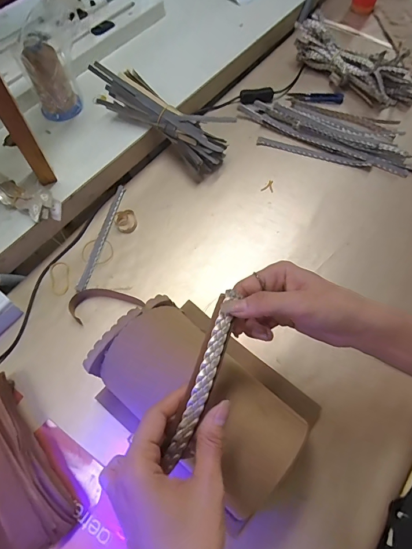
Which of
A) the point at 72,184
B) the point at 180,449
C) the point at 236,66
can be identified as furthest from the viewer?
the point at 236,66

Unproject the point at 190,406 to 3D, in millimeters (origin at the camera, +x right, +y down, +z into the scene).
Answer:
(-11, 97, 250)

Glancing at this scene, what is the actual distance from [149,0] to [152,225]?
2.453 feet

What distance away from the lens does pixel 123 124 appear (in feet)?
1.92

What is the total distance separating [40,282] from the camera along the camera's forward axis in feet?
1.60

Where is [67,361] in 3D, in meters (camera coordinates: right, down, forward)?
(-0.178, 0.112, 0.439)

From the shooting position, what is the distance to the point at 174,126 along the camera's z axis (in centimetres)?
54.4

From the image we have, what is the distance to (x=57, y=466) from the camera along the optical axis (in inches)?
14.55

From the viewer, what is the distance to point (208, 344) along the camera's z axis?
26.8 centimetres

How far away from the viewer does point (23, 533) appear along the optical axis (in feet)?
1.05

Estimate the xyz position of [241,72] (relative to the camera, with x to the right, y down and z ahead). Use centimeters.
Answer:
(7.8, -44.1, 75.6)

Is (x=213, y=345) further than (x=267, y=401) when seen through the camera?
No

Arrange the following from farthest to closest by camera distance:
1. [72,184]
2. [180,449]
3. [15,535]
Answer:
[72,184] > [15,535] > [180,449]

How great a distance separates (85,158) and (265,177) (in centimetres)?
29.4

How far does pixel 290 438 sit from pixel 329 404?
5.08 inches

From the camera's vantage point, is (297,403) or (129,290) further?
(129,290)

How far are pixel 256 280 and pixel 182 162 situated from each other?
353 mm

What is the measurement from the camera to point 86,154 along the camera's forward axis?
1.855 ft

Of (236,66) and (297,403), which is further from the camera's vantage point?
(236,66)

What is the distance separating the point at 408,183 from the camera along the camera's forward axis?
21.58 inches

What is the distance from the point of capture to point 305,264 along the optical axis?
1.603 ft

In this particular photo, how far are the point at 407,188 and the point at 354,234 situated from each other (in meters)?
0.14

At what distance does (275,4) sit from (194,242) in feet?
2.10
